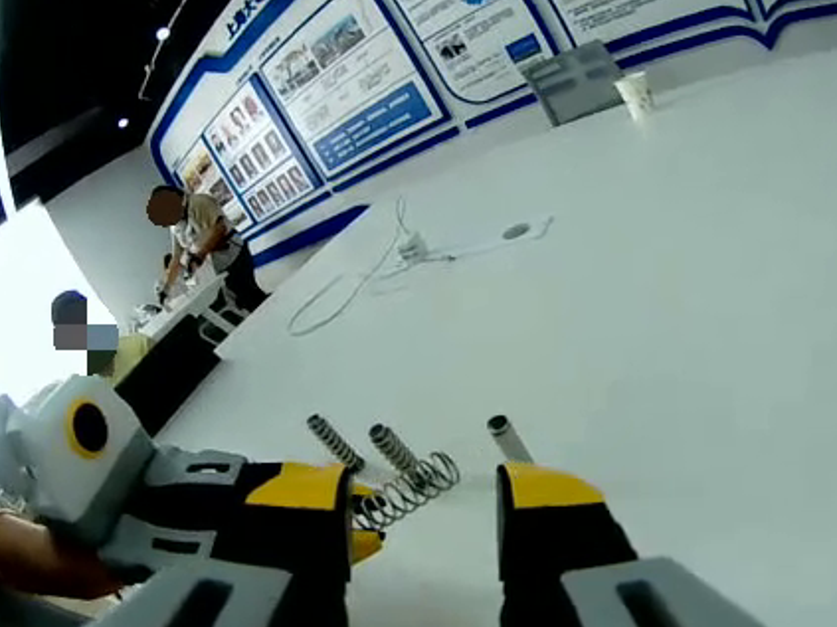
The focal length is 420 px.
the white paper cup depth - 69.3 centimetres
